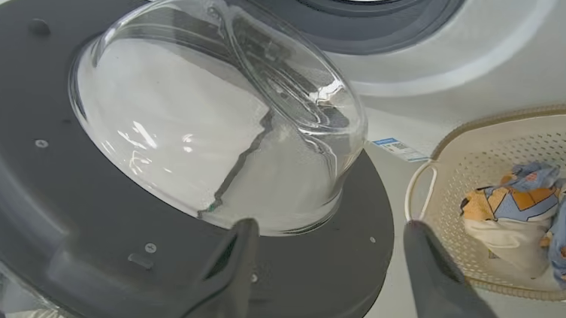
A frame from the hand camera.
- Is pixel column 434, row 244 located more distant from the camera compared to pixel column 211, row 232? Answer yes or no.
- No.
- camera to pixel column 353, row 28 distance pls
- I'd estimate 48.1 cm.
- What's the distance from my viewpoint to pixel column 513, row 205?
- Pixel column 513, row 205 sits about 43.7 cm away.
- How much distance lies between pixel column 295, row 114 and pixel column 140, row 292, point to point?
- I'd say 17.2 cm.
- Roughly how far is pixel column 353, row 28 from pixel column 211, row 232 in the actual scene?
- Close to 34.0 cm.
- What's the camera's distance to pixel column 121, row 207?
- Maybe 24.6 cm.
